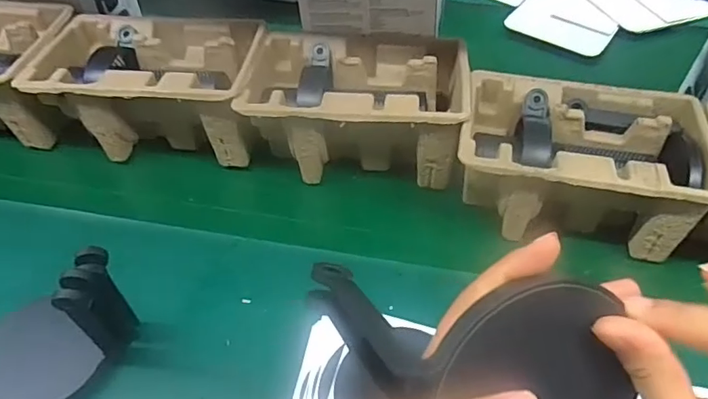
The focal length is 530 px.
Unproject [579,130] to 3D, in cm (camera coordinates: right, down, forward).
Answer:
(22.3, -6.8, 51.1)

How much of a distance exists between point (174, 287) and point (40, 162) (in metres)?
0.260

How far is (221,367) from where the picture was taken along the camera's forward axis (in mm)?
445

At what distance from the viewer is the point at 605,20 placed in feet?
2.528

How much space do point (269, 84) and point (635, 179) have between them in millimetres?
382

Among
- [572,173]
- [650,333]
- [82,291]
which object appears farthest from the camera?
[572,173]

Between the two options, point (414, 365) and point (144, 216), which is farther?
point (144, 216)

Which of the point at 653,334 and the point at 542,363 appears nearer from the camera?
the point at 653,334

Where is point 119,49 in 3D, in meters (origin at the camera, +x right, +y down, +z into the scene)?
(-0.265, -0.170, 0.614)

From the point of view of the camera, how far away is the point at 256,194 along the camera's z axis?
620mm

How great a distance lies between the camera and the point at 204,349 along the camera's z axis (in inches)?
17.85

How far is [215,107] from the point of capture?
52.7 cm

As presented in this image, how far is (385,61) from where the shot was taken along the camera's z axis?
1.946 feet

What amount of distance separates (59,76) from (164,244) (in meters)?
0.195

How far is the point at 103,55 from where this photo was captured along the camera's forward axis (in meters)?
0.601

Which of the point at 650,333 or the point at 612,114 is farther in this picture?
the point at 612,114

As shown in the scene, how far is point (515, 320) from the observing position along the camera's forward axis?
24.3 cm

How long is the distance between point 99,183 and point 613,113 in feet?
1.821

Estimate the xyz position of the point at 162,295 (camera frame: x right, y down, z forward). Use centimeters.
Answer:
(-17.1, 8.6, 48.4)

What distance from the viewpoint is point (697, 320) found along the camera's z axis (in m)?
0.192

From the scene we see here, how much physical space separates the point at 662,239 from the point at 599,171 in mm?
104

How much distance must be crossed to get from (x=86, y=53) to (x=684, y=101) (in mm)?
626

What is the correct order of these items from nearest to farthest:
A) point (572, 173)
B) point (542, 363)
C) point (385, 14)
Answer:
point (542, 363)
point (572, 173)
point (385, 14)
